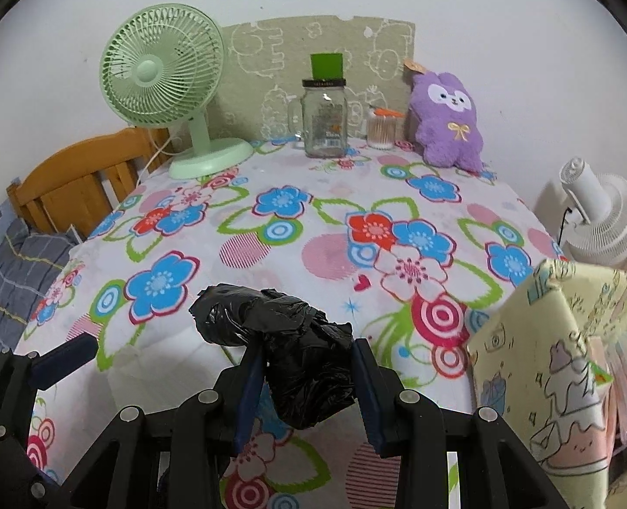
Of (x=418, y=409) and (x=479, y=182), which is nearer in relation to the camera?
(x=418, y=409)

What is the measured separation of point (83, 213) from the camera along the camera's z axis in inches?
25.26

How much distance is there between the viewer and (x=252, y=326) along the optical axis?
11.3cm

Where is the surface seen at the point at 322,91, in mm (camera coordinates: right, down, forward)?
(15, -261, 371)

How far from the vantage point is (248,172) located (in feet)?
1.367

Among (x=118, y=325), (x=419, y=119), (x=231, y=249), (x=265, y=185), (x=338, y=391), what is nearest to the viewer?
(x=338, y=391)

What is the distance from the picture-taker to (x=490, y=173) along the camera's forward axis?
421 mm

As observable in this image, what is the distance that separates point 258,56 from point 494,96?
519 mm

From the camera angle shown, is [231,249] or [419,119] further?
[419,119]

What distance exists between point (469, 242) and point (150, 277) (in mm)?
343

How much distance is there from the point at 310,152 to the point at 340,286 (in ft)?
0.985

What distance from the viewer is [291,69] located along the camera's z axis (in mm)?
456

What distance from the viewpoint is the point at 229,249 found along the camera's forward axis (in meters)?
0.266

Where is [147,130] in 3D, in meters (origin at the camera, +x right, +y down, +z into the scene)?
(-0.379, -0.300, 0.489)

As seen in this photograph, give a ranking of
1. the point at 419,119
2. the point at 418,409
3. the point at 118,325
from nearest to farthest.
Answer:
the point at 418,409
the point at 118,325
the point at 419,119

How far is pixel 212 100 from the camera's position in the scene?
0.496 metres

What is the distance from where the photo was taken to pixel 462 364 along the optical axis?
0.519 ft

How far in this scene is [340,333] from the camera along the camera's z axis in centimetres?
11.7

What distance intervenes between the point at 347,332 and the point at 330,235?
0.533ft

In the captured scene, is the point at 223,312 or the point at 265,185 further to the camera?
the point at 265,185

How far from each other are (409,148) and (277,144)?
0.886ft

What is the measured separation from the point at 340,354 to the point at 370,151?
0.440m

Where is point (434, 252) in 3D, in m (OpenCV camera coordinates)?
(0.121, -0.003, 0.249)
